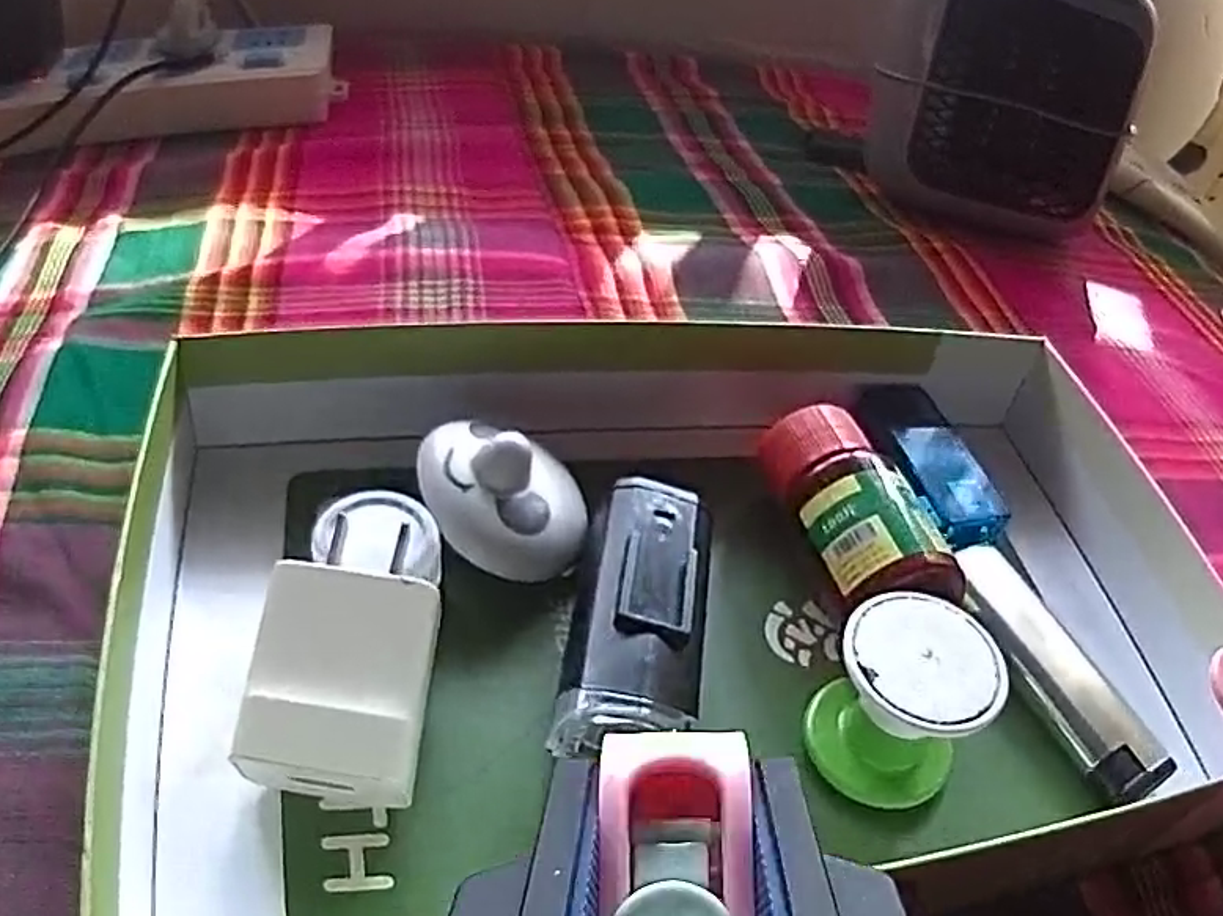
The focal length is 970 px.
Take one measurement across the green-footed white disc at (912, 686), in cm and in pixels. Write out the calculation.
True size ≈ 4.4 cm
Edges: (856, 800), (953, 606)
Apparent size = √((953 − 856)² + (800 − 606)²) = 217 px
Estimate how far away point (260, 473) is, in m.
0.227
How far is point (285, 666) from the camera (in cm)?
16.4
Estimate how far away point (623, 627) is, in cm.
18.7
